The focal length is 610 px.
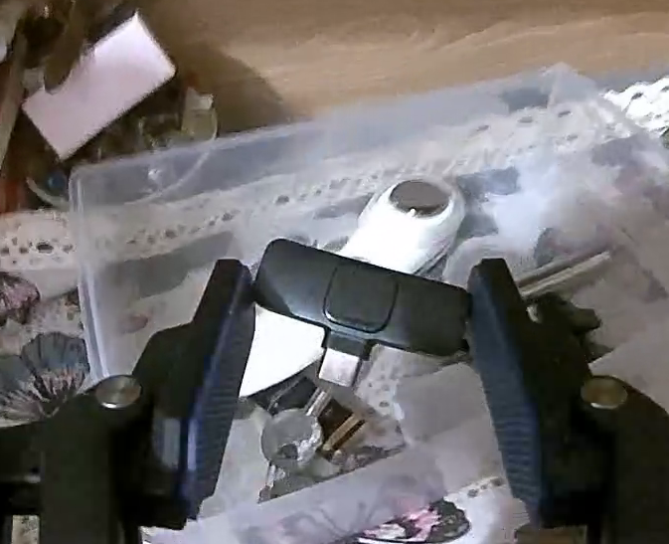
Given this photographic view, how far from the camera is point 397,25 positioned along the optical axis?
36.9cm

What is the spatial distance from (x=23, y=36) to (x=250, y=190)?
13.8 cm

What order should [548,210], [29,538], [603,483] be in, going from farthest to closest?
[548,210] → [29,538] → [603,483]

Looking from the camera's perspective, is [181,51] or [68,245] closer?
[68,245]

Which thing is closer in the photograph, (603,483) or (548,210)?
(603,483)

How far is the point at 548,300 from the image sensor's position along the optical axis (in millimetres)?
280

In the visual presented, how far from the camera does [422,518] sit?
0.724ft

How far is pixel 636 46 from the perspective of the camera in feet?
1.471

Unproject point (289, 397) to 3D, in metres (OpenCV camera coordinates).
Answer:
(-0.018, 0.051, 0.244)

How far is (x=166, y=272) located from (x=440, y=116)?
6.25 inches

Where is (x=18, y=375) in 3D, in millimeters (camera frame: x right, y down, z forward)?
(-138, 53, 244)

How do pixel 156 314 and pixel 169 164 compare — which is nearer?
pixel 169 164

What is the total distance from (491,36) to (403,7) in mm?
78

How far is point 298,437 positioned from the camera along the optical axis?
0.231 meters

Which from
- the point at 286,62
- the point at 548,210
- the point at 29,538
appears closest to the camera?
the point at 29,538

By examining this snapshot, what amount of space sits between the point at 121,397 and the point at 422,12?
0.350 metres

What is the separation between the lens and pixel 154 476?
7.7cm

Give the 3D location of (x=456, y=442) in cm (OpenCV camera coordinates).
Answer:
(3.4, 5.1, 17.2)

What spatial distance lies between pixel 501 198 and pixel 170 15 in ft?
0.714

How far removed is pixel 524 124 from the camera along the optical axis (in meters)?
0.336

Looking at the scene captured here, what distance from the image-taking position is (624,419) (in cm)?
7.5

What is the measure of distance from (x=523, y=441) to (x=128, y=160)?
8.27 inches

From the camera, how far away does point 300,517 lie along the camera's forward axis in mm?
170
